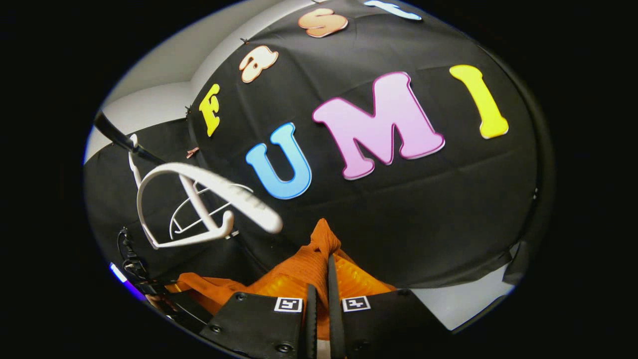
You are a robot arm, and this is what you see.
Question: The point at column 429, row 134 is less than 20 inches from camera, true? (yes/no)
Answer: yes

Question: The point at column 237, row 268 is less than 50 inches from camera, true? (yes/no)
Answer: yes

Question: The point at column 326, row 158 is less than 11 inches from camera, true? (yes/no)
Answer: no

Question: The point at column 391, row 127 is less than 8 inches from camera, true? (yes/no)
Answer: no

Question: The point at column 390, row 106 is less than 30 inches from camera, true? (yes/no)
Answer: yes

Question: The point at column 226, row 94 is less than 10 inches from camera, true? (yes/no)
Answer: no

